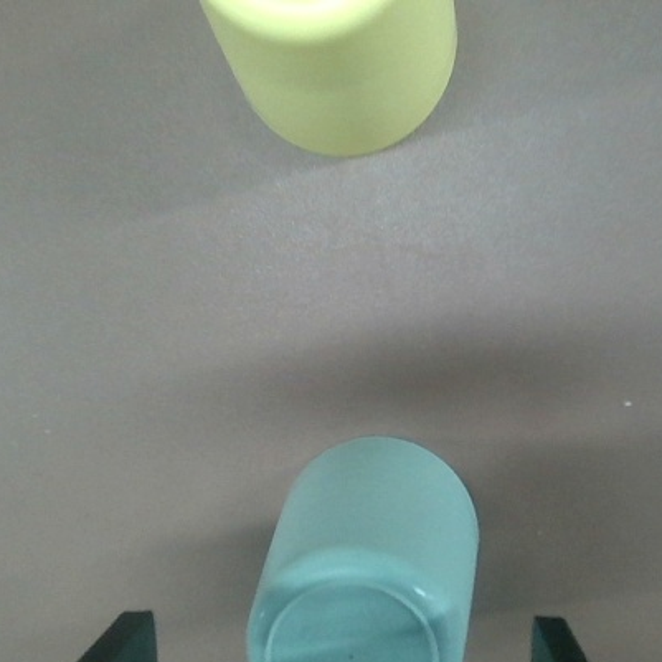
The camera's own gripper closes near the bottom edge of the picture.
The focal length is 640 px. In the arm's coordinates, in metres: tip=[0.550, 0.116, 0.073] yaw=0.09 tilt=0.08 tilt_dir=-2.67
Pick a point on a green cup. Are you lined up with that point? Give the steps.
Green cup: pixel (364, 595)
Spot straight below the gripper: (350, 631)
Error right in the image ~ 0.004 m
Error up in the image ~ 0.013 m
Image right, in the arm's axes = (cos(yaw), sin(yaw)) = (cos(0.09), sin(0.09)) = (0.996, 0.090)
Image up, in the arm's axes = (-sin(yaw), cos(yaw)) = (-0.090, 0.996)
Move = error right * image right + error up * image up = 0.004 * (0.996, 0.090) + 0.013 * (-0.090, 0.996) = (0.003, 0.013) m
Target = tip + move = (0.550, 0.116) + (0.003, 0.013) = (0.553, 0.129) m
Length of the move = sqrt(0.003**2 + 0.013**2) = 0.013 m
Lined up (within 0.02 m)? 0.013 < 0.02, so yes
